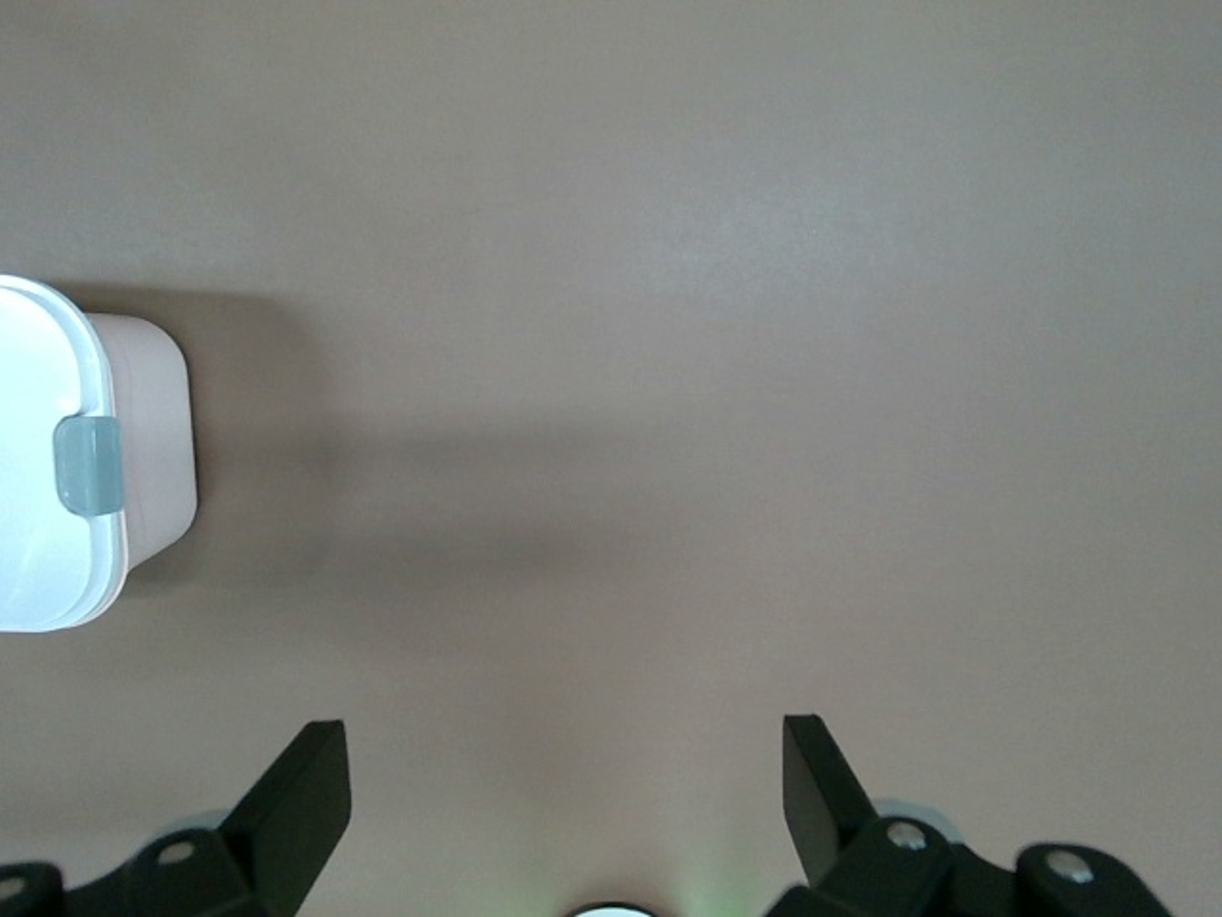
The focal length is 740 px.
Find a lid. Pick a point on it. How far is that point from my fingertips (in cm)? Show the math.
Where the fingertips would meet: at (566, 730), depth ≈ 16.4 cm
Lid: at (62, 469), depth ≈ 47.1 cm
Ahead = object depth − fingertip depth = 47.1 − 16.4 = 30.7 cm
Right of the fingertips ≈ -34.5 cm
Down from the fingertips ≈ -5.5 cm
Distance = √(ahead² + right² + down²) = √(30.7² + (-34.5)² + (-5.5)²) = 46.5 cm
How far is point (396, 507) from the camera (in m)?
0.638
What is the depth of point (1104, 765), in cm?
65.7
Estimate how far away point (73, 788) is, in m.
0.705
